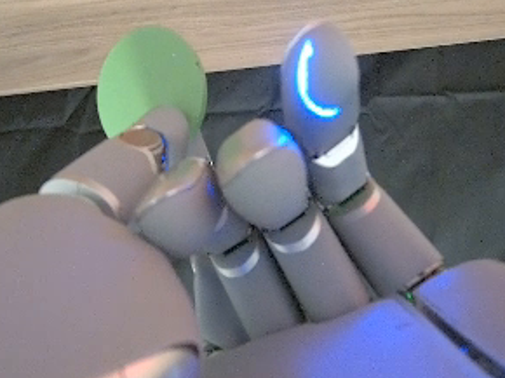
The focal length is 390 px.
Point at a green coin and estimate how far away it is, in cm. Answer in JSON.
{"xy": [150, 82], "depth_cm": 12.8}
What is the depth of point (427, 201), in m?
0.521
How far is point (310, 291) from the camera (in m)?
0.093
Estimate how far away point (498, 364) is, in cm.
6.2
